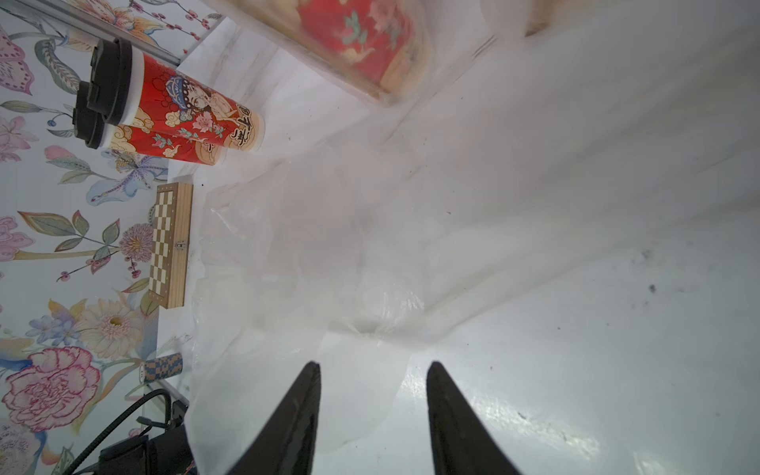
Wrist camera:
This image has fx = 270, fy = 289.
**pointing at the black lid near (109, 75): required horizontal and vertical move
Give it in inches. Leave out the unit. Count right and up as positive.**
-10.8, 3.8

**How far is the black lid near (109, 75) from me, looking through this camera, in inches? Leave out the unit.**
10.8

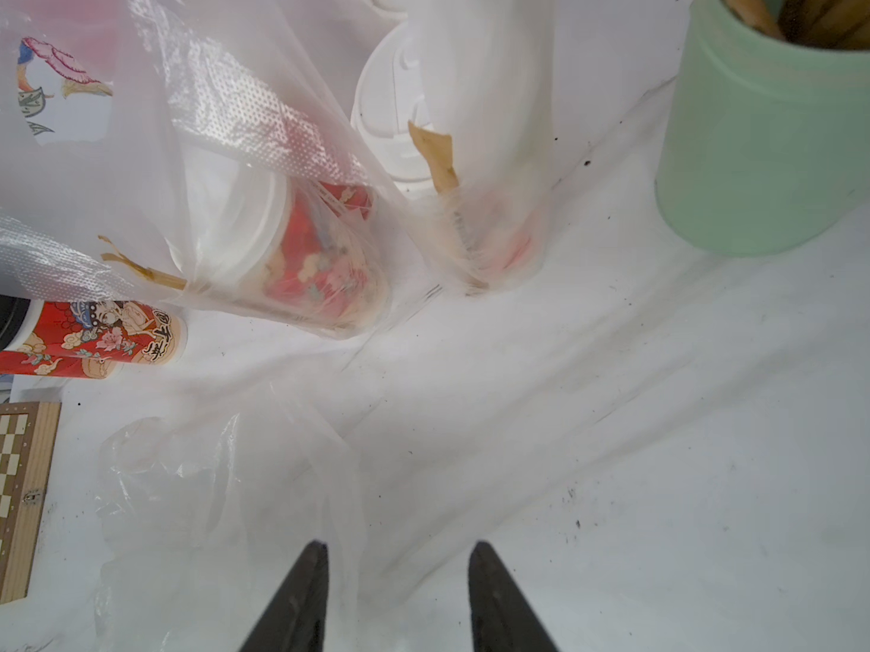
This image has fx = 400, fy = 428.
**pointing at the mint-green cup near (794, 122): required horizontal and vertical move
Give it in inches. Leave out the unit. Use signs: + is right and up.**
6.6, 3.5

**How far is the mint-green cup near (794, 122) from me, looking through this camera, in inches? Leave out the unit.**
6.6

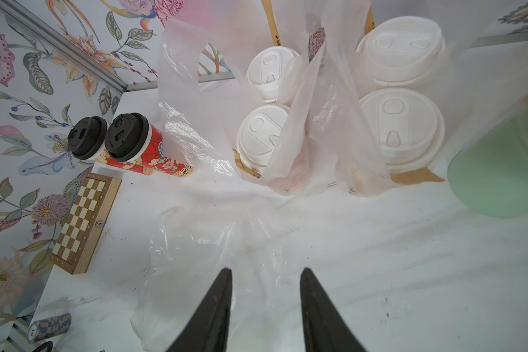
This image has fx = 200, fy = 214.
**How far is the black lid near (127, 132) from me, looking through this camera, in inches? Leave out the unit.**
13.4

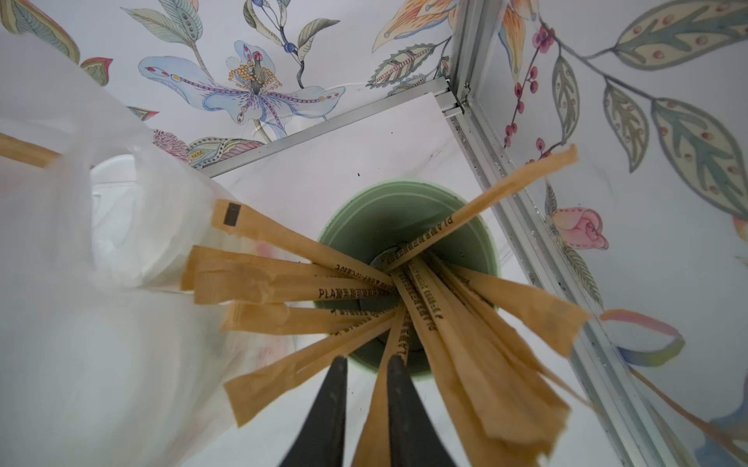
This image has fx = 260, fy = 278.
**How far is the printed brown stick near (237, 219) from me, looking through this camera, in inches? Leave out the unit.**
4.5

